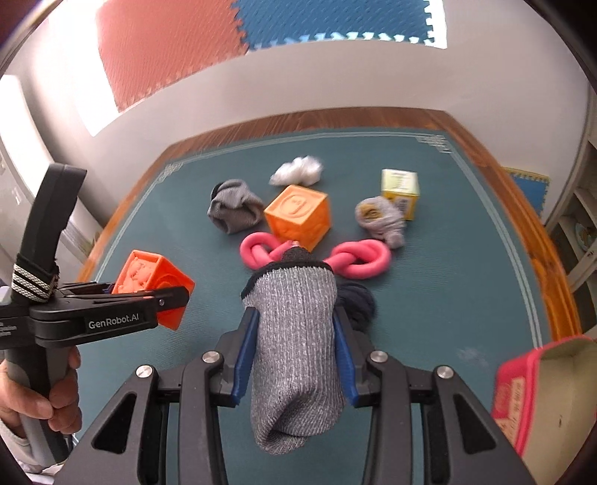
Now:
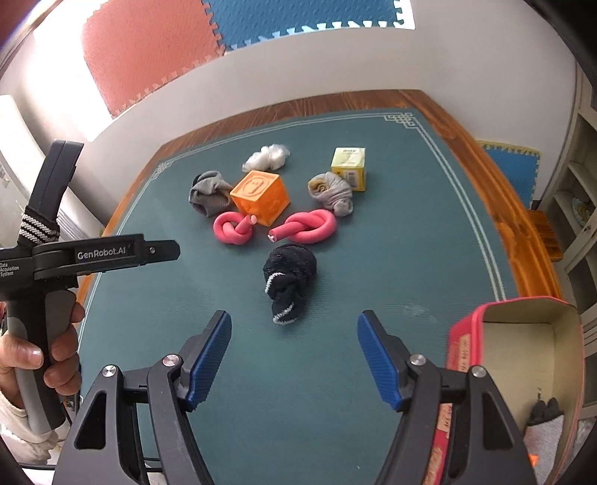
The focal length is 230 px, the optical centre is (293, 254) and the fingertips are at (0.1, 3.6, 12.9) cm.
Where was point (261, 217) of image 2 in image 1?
[302, 243]
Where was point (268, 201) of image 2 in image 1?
[312, 225]
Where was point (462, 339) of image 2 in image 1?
[515, 382]
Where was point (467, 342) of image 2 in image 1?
[521, 385]
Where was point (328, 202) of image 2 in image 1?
[379, 231]
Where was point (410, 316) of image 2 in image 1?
[465, 360]
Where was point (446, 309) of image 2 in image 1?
[495, 350]
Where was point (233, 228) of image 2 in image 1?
[267, 253]
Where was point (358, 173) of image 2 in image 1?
[411, 201]
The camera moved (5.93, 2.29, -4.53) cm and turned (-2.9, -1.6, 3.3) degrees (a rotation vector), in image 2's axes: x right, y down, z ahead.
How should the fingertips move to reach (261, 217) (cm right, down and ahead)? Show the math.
In image 1: (302, 243)
Lens distortion: small
Without the rotation = (302, 243) rotated by (2.9, 1.6, -3.3) degrees = (307, 231)
Disparity in x = 307 − 261 = 46 px
Pixels from centre = 307 − 293 = 14 px
Depth = (focal length × move right − pixels from centre × move ahead) ÷ disparity = (230 × 5.93 − 14 × (-4.53)) ÷ 46 = (1363.9 − (-63.42)) ÷ 46 = 1427.32 ÷ 46 = 31.0 cm
Right of the camera = (x − centre x) × depth ÷ focal length = (261 − 293) × 31.0 ÷ 230 = -4.3 cm
Down from the camera = (y − centre y) × depth ÷ focal length = (217 − 254) × 31.0 ÷ 230 = -5.0 cm
Offset = (right, down, depth) − fingertips = (-4.3, -5.0, 31.0) − (0.1, 3.6, 12.9) = (-4.4, -8.6, 18.1) cm
Is that point where the fingertips would close? no
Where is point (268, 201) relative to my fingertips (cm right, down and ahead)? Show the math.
In image 1: (312, 225)
Lens distortion: small
Without the rotation = (312, 225) rotated by (2.9, 1.6, -3.3) degrees = (317, 212)
Disparity in x = 317 − 268 = 49 px
Pixels from centre = 317 − 293 = 24 px
Depth = (focal length × move right − pixels from centre × move ahead) ÷ disparity = (230 × 5.93 − 24 × (-4.53)) ÷ 49 = (1363.9 − (-108.72)) ÷ 49 = 1472.62 ÷ 49 = 30.1 cm
Right of the camera ≈ -3.3 cm
Down from the camera ≈ -7.1 cm
Offset = (right, down, depth) − fingertips = (-3.3, -7.1, 30.1) − (0.1, 3.6, 12.9) = (-3.4, -10.7, 17.2) cm
Is that point where the fingertips would close? no
